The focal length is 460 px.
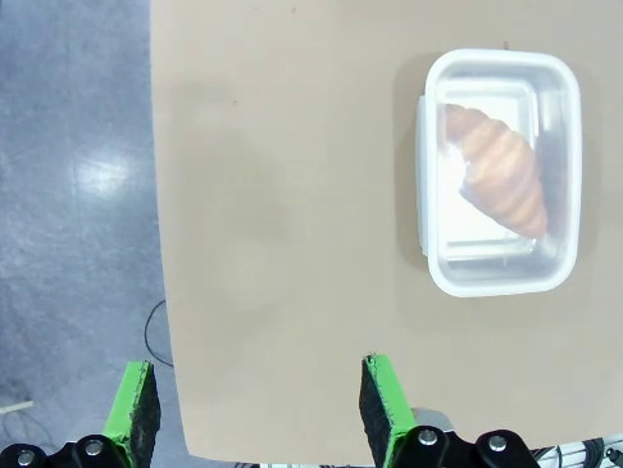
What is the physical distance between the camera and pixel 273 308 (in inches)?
16.83

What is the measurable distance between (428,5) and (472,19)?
1.60 inches

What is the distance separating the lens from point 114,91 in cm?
126.4

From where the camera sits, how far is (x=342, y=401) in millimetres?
447

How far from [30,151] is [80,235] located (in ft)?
1.081

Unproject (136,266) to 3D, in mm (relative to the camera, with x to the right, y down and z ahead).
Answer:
(-544, 98, 1376)

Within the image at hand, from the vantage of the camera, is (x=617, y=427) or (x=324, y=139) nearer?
(x=324, y=139)

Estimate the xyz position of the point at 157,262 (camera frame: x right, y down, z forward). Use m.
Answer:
(-0.474, 0.085, 1.373)

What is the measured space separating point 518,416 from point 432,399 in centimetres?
10.7

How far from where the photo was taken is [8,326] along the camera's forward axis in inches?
56.77

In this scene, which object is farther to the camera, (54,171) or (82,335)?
(82,335)

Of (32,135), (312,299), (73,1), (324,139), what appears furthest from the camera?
(32,135)

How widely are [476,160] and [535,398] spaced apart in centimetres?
26.2

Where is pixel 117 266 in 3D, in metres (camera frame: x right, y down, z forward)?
(-0.612, 0.098, 1.378)

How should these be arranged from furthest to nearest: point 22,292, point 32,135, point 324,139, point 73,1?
1. point 22,292
2. point 32,135
3. point 73,1
4. point 324,139

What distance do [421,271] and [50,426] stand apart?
5.751 feet

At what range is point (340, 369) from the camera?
43.9 cm

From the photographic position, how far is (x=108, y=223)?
1.350m

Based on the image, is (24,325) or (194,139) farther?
(24,325)

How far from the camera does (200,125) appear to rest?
1.289 feet

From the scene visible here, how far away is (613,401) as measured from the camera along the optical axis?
1.451ft

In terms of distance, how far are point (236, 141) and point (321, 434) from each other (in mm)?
305

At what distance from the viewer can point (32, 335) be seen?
4.743 ft
